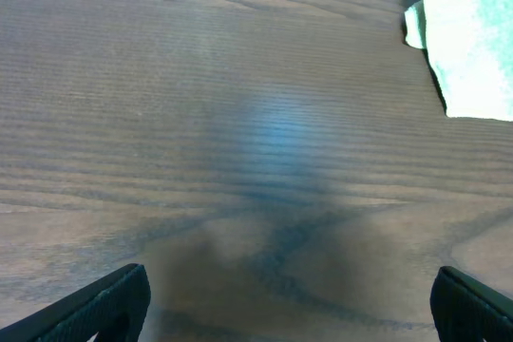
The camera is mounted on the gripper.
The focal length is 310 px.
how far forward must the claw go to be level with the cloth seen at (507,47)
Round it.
Roughly 0.21 m.

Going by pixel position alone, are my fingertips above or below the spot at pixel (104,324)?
Above.

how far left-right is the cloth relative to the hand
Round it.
0.19 m right.

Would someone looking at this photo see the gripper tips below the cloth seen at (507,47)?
Yes.

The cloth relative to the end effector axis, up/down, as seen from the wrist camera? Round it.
0.05 m up.

